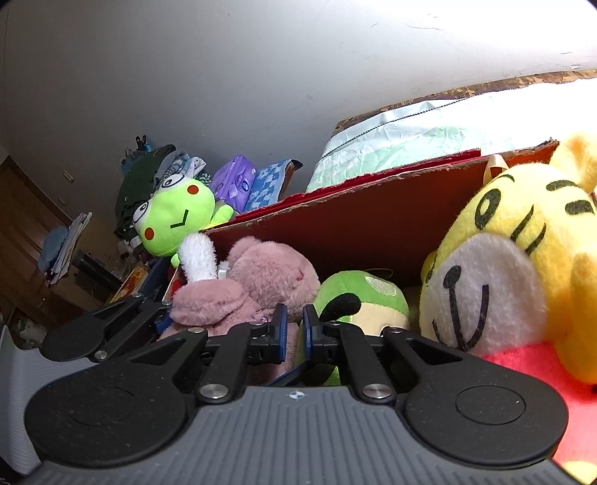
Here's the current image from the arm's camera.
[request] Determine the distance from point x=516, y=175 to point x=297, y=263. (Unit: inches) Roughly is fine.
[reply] The distance is about 5 in.
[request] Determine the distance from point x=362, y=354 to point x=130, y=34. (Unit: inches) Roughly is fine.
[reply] The distance is about 34 in.
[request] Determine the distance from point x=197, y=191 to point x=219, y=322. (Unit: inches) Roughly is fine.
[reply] The distance is about 13 in.
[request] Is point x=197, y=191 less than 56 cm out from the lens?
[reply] yes
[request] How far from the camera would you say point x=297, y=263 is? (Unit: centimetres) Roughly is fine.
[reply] Maybe 18 cm.
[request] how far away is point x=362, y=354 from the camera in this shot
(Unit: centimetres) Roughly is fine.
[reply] 8 cm, roughly.
